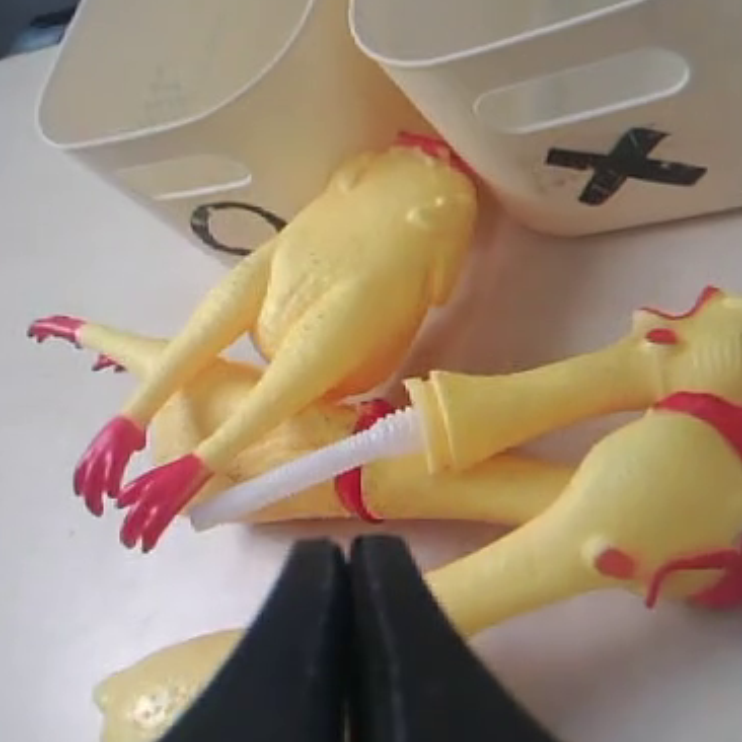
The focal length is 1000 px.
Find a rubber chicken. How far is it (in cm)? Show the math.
Position in the image: (335, 294)
Edge pixels: (118, 504), (469, 173)
Span in pixels = √((469 - 118)² + (504 - 173)²) = 482 px
Actual span ≈ 20.8 cm
Distance = focal length · actual span / span in pixels = 1000 · 20.8 / 482 = 43.2 cm
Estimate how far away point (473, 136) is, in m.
0.409
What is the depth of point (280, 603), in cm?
9.8
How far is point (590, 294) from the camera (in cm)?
46.0
